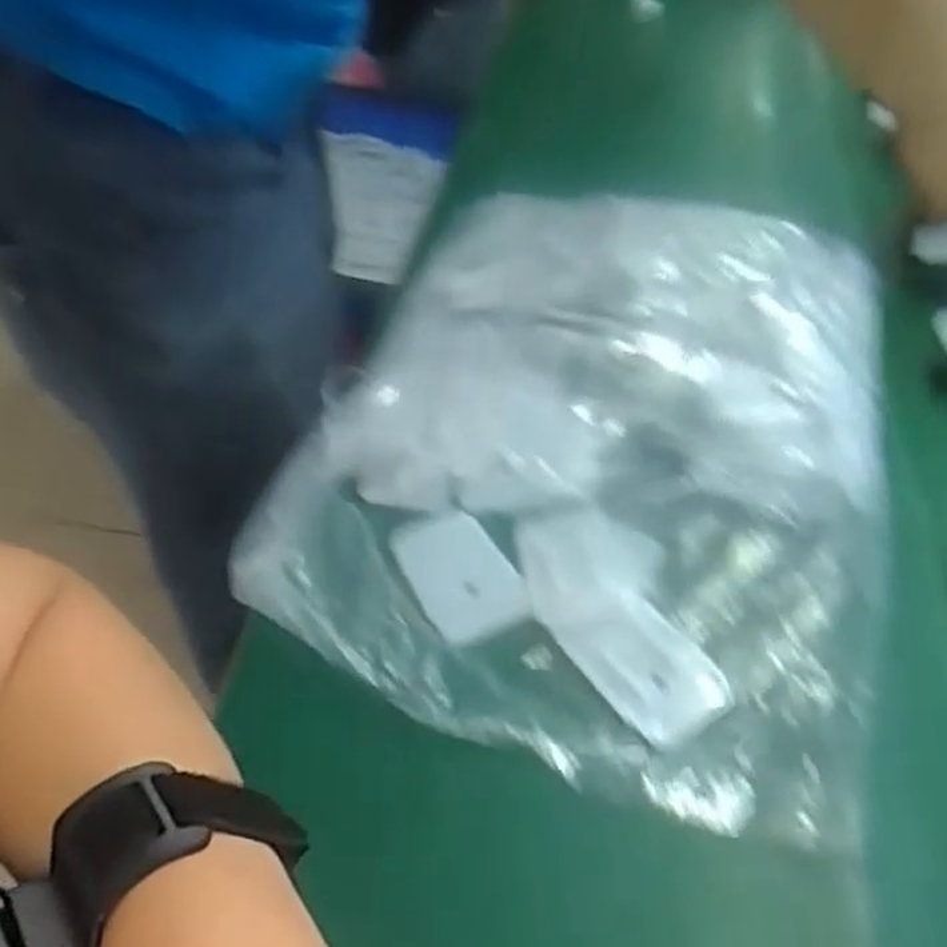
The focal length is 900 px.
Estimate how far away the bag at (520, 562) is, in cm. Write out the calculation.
Edge pixels: (233, 550), (888, 546)
Physical size ≈ 31.3 cm
Size in pixels = √((888 − 233)² + (550 − 546)²) = 655 px
Distance = focal length × physical size / size in pixels = 900 × 31.3 / 655 = 43.0 cm
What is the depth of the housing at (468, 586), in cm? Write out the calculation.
Edge pixels: (427, 517), (492, 635)
Physical size ≈ 6.0 cm
Size in pixels = √((492 − 427)² + (635 − 517)²) = 135 px
Distance = focal length × physical size / size in pixels = 900 × 6.0 / 135 = 40.0 cm
